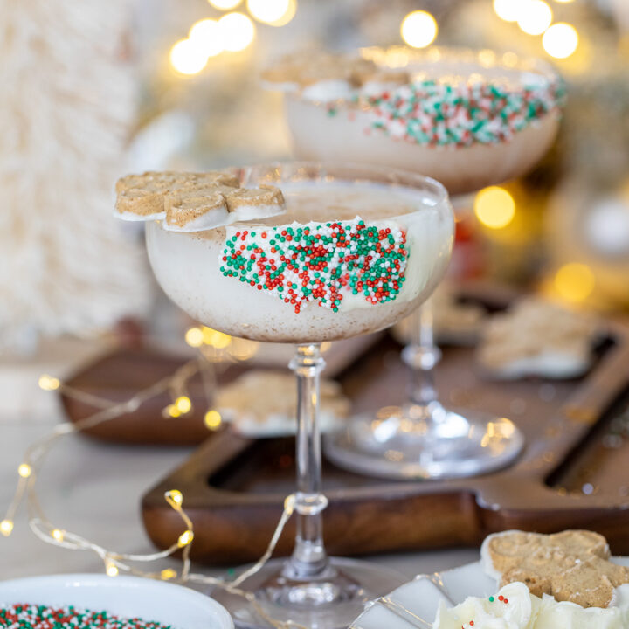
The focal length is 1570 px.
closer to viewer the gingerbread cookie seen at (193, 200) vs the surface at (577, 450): gingerbread cookie seen at (193, 200)
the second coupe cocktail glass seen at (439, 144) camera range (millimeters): 616
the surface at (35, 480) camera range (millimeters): 655
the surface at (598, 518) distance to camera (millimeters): 560
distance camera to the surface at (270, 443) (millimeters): 656
